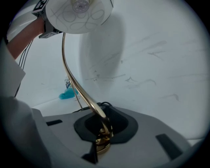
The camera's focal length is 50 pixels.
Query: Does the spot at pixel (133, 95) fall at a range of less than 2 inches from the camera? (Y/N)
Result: N
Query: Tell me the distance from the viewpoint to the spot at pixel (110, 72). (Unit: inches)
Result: 5.1 inches
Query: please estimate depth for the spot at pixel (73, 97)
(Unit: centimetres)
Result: 33.9 centimetres
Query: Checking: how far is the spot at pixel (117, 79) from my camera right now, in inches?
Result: 4.7 inches
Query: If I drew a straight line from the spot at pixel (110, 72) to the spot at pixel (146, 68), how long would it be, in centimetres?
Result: 8.4 centimetres
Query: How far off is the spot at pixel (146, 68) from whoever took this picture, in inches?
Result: 2.6 inches
